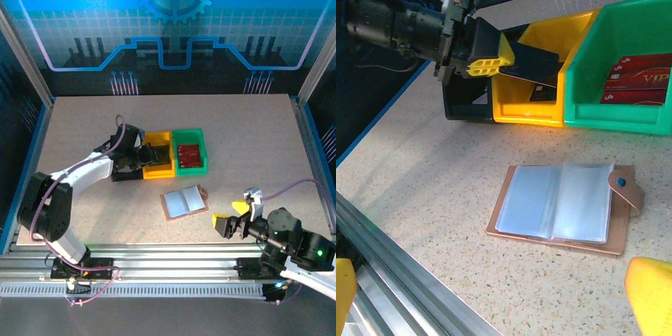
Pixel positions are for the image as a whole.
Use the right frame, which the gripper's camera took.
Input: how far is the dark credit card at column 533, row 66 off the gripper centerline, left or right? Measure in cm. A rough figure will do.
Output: Approximately 6 centimetres right.
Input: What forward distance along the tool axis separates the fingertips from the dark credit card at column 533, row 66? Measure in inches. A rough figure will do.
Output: About 13 inches along the axis.
